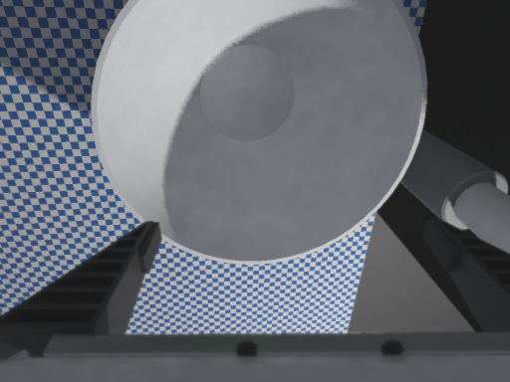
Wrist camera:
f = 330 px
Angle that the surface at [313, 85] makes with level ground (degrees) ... 40
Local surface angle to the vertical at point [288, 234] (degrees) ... 7
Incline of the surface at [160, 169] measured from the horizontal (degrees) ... 66
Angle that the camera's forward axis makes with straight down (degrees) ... 30
